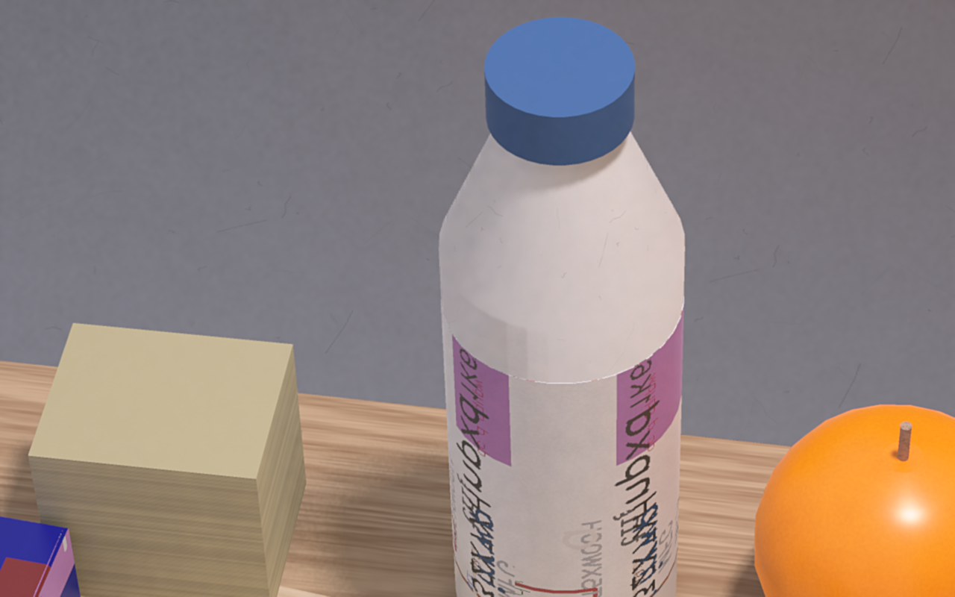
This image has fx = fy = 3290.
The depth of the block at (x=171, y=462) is 29 in.
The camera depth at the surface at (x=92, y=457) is 29 in.
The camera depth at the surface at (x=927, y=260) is 77 in.
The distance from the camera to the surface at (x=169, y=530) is 29 in.
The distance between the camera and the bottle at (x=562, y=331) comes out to 26 in.
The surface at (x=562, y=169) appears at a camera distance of 26 in.
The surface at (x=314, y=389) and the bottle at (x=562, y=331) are 48 in apart.
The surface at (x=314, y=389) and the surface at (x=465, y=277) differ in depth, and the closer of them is the surface at (x=465, y=277).
